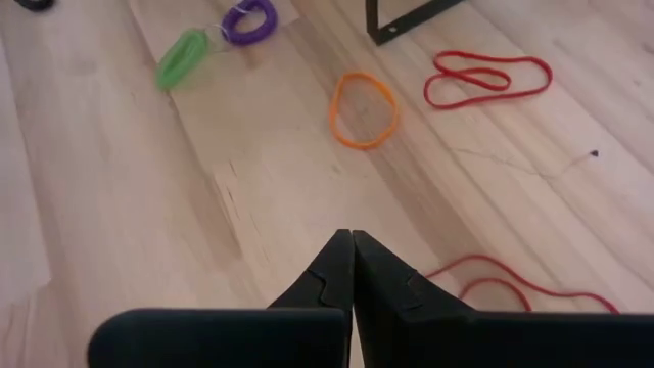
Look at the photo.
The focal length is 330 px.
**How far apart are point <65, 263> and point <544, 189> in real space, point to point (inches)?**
about 13.7 inches

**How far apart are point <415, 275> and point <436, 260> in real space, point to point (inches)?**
about 5.9 inches

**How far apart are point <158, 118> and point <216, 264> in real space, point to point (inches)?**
about 5.5 inches

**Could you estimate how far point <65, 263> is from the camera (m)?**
about 0.250 metres

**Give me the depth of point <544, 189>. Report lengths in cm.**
about 21.3 centimetres

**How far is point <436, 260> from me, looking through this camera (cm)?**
about 20.9 centimetres

